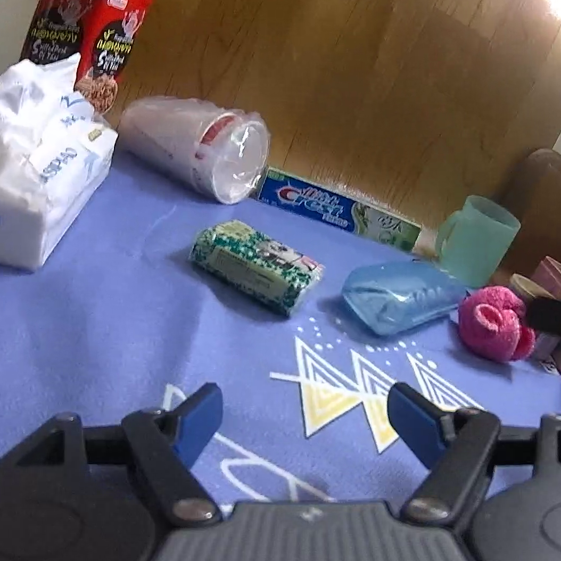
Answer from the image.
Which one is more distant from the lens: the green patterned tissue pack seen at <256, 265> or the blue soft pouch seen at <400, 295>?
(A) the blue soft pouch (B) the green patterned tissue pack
A
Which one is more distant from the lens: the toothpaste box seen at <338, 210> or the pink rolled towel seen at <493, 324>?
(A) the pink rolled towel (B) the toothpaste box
B
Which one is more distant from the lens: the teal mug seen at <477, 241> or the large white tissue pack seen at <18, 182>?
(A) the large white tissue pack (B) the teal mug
B
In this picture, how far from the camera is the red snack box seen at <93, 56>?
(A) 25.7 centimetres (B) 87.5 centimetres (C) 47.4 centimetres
A
